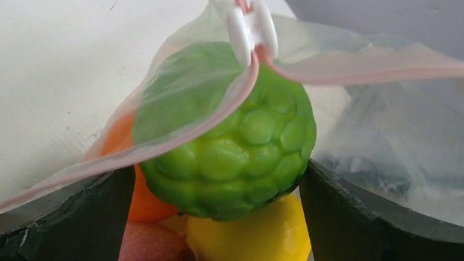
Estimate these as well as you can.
Depth reading at the bumpy green fruit near (226, 153)? Round it.
=> I'd say 11 centimeters.
